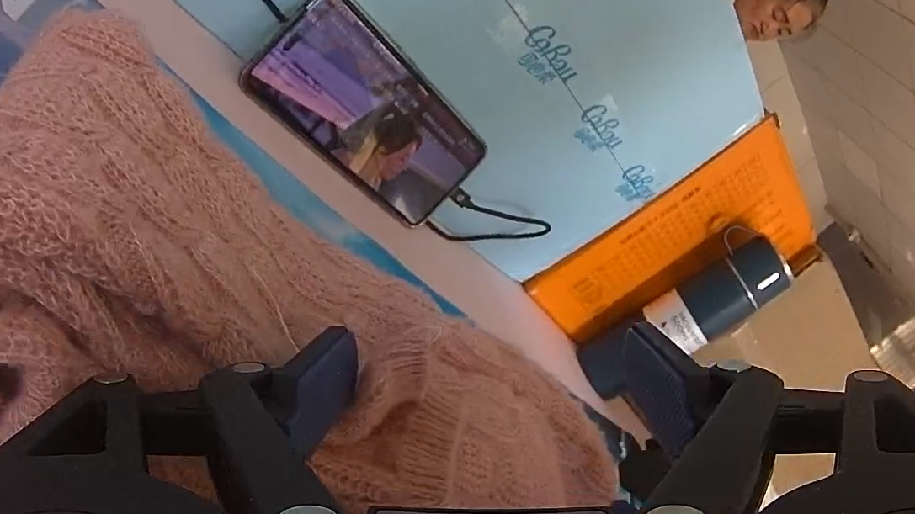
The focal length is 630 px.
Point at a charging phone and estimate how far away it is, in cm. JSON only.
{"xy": [330, 77], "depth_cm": 33.3}
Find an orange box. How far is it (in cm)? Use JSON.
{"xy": [667, 241], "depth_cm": 58.9}
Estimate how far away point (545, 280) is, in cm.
57.8
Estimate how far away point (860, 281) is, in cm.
523.4
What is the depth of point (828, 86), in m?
4.277
